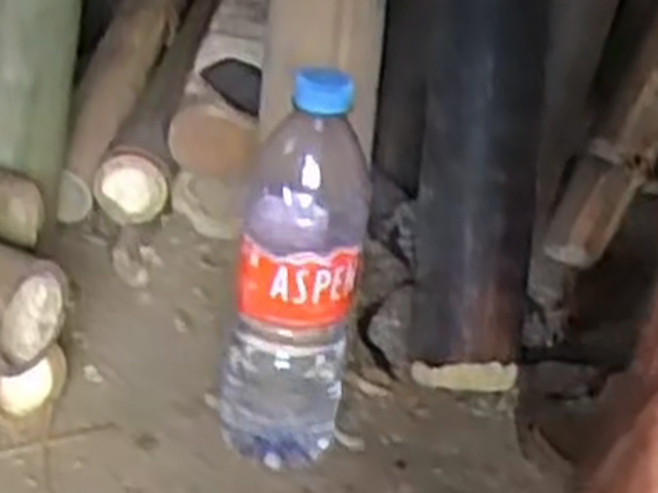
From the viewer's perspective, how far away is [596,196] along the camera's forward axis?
36.80 inches

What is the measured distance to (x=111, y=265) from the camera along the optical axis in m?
0.899

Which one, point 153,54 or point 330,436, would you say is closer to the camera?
point 330,436

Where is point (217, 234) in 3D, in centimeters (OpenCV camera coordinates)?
(-8.2, -0.9, 96.8)

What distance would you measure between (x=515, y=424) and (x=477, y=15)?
0.805 ft

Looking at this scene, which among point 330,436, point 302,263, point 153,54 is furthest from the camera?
point 153,54

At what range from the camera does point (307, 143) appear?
27.02 inches

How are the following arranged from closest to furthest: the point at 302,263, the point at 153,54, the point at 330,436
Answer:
the point at 302,263, the point at 330,436, the point at 153,54

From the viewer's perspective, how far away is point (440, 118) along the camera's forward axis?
2.601 feet

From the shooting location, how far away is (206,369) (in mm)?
835

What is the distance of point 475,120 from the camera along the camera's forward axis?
2.614 feet

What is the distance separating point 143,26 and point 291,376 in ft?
1.210

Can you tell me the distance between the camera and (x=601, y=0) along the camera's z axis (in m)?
0.969

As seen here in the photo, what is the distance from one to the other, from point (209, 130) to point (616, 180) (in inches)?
11.66

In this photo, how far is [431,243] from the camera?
0.790 metres

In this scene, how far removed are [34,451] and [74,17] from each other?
0.883 ft

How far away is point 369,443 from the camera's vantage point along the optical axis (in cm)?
80.0

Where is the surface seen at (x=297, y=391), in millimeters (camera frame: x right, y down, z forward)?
(-18, 83, 750)

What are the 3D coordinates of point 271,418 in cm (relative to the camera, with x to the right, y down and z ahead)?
(-3.3, 9.8, 74.7)

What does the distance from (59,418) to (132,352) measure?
0.090 metres

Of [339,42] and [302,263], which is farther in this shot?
[339,42]

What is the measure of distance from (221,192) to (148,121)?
0.072 metres
